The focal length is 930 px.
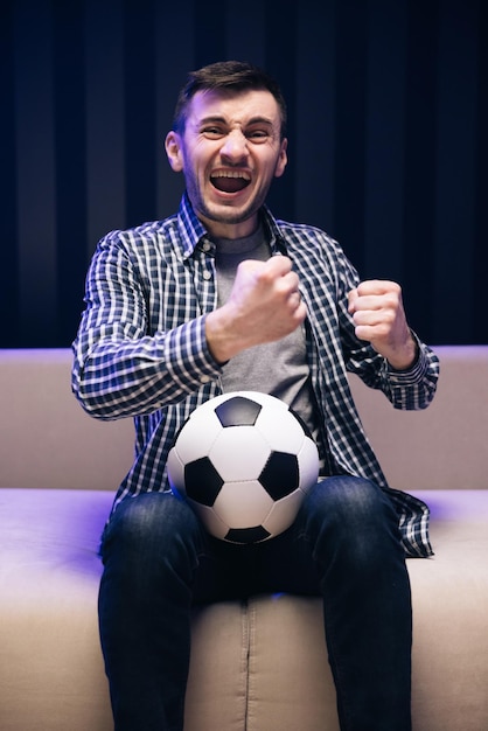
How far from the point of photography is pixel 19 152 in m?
2.95

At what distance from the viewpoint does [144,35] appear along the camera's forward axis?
9.52 ft

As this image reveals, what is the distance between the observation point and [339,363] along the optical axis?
1.97 m

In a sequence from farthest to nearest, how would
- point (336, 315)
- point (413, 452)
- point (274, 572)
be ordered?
point (413, 452), point (336, 315), point (274, 572)

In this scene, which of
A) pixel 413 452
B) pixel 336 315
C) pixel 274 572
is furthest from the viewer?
pixel 413 452

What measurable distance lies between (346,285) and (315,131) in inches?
39.3

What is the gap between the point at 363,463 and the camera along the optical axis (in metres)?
1.93

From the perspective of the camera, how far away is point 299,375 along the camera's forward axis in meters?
1.94

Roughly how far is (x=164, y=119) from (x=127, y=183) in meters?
0.23

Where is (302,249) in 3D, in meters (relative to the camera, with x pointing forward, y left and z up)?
(2.10, -0.13, 0.26)

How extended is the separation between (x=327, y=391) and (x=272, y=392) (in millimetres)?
125

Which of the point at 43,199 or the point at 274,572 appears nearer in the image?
the point at 274,572

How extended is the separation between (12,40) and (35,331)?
91 centimetres

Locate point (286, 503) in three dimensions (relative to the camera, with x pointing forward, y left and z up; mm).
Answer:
(1604, -73, -238)

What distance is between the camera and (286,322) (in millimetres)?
1458

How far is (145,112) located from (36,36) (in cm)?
41

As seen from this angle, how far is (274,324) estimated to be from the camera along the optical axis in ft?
4.78

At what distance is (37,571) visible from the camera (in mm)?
1748

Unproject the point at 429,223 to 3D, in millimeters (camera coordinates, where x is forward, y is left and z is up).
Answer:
(2967, -588, 451)

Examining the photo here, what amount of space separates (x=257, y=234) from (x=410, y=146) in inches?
42.3

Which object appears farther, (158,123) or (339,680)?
(158,123)

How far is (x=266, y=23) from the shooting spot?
2.90 metres

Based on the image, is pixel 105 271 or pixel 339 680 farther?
pixel 105 271
